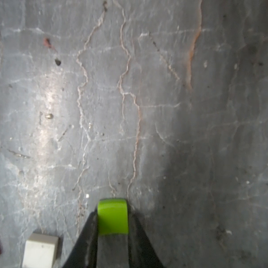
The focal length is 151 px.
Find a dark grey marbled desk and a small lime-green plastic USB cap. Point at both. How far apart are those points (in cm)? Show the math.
Dark grey marbled desk: at (117, 104), depth ~ 9.3 cm
Small lime-green plastic USB cap: at (112, 218), depth ~ 8.9 cm
Gap across the image ~ 6.3 cm
Depth gap = 9.3 - 8.9 = 0.4 cm
Straight-line distance = sqrt(gap across the image**2 + depth gap**2) = sqrt(6.3**2 + 0.4**2) = 6.3 cm
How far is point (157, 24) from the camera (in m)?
0.089
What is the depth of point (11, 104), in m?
0.091
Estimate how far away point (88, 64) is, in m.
0.090
